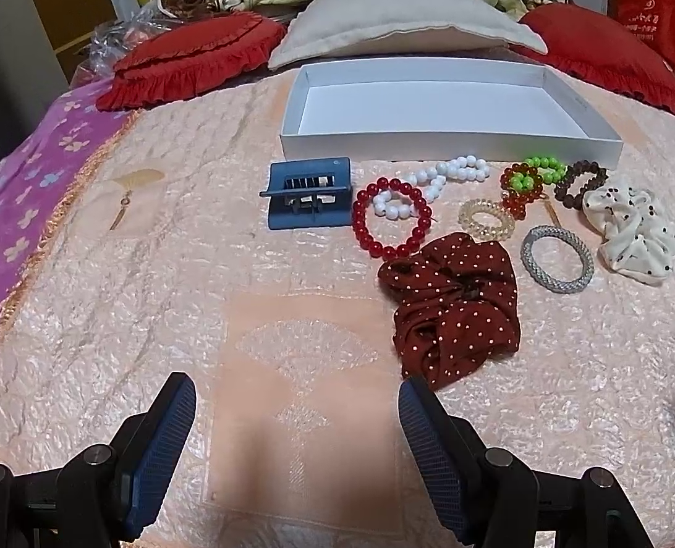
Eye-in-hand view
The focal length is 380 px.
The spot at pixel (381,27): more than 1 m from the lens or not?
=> no
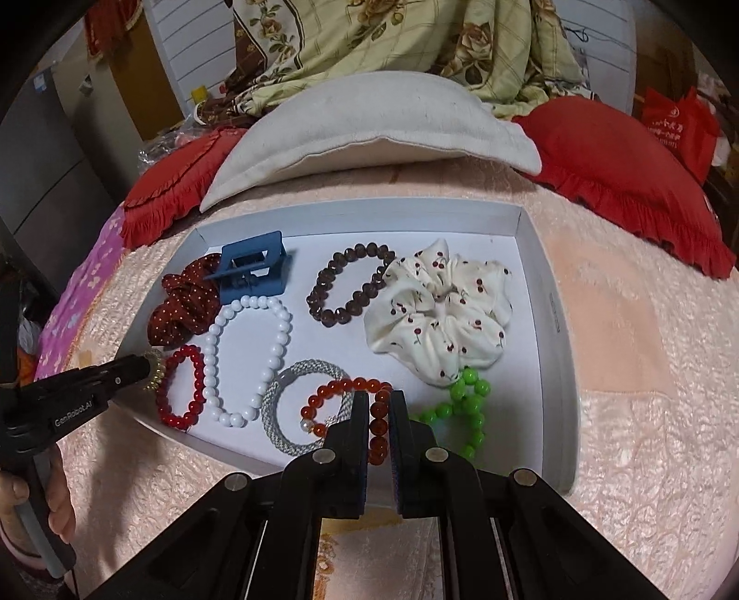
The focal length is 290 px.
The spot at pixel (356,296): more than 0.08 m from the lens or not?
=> yes
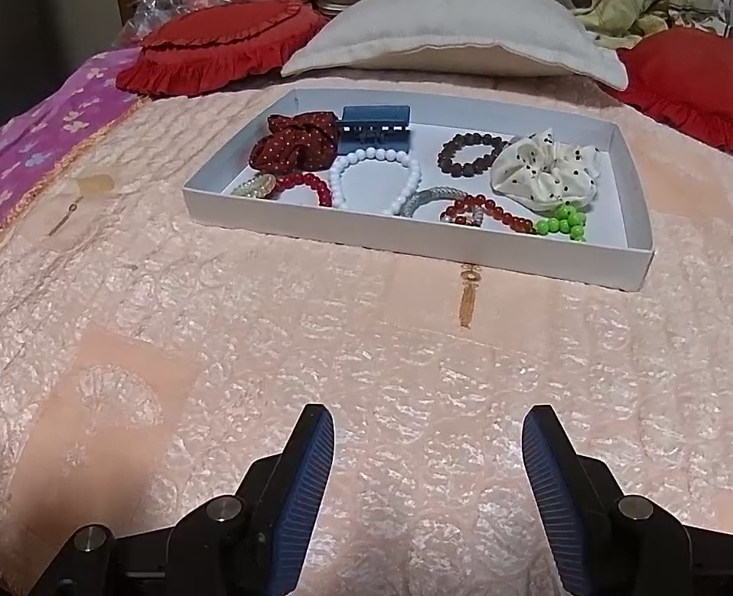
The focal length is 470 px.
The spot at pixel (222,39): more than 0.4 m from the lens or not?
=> yes
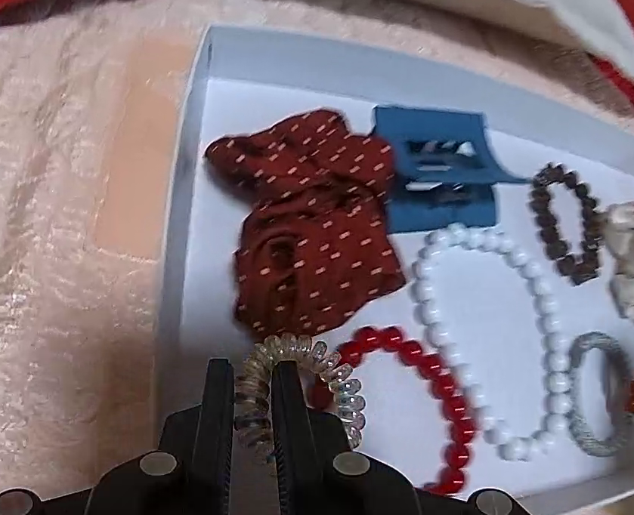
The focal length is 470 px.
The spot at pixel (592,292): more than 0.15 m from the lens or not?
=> yes
